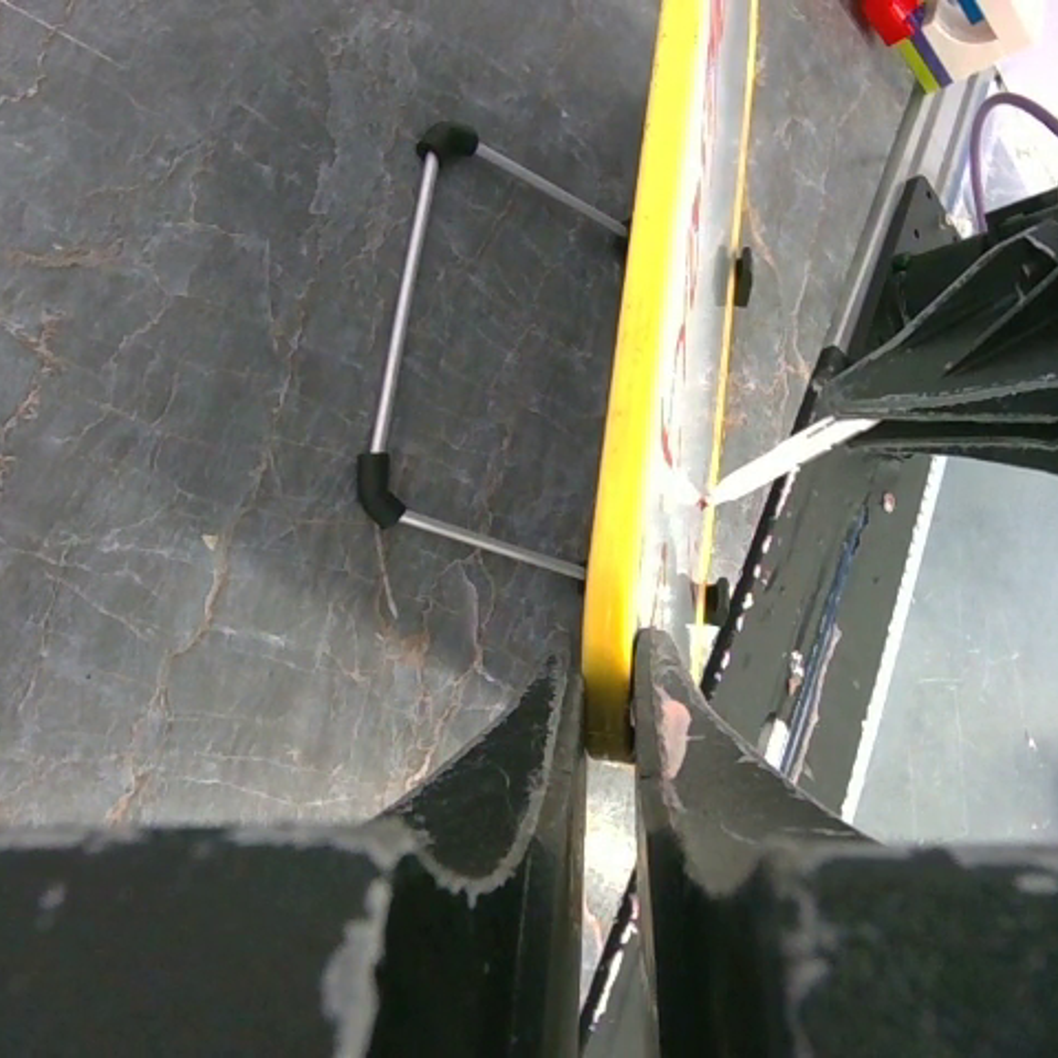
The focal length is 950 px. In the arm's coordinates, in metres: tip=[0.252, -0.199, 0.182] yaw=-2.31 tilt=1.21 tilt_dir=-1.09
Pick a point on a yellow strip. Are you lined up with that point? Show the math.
Yellow strip: at (642, 397)
Where the gripper would land if it went straight down: (213, 683)
Gap right in the picture ≈ -0.017 m, after correcting for the viewing angle (in raw pixels, the point is right of the landing spot)
Gap up in the picture ≈ 0.031 m
Picture right, in the arm's axes = (cos(yaw), sin(yaw)) = (cos(-2.31), sin(-2.31)) = (-0.674, -0.739)
Picture up, in the arm's axes = (-sin(yaw), cos(yaw)) = (0.739, -0.674)
Move = gap right × picture right + gap up × picture up = -0.017 × (-0.674, -0.739) + 0.031 × (0.739, -0.674) = (0.034, -0.008) m
Target = tip + move = (0.252, -0.199) + (0.034, -0.008) = (0.286, -0.207) m
Length of the move = √(0.034² + (-0.008)²) = 0.035 m
Lined up (within 0.02 m)? 0.035 ≥ 0.02, so no
